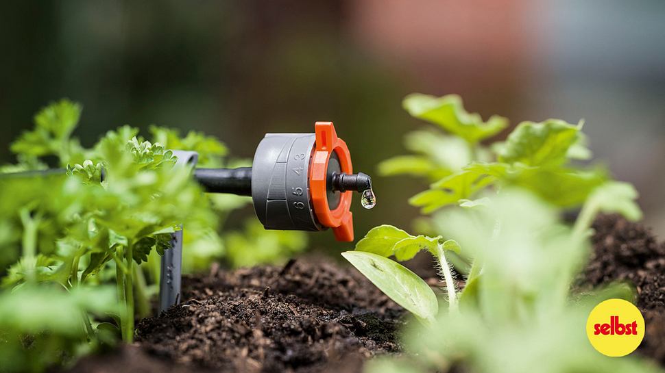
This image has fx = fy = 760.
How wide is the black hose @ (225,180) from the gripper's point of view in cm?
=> roughly 0.6 centimetres
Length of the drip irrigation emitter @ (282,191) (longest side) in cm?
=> roughly 5.4 centimetres
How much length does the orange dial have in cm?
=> roughly 3.0 centimetres
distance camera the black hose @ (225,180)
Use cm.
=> roughly 20.4 centimetres
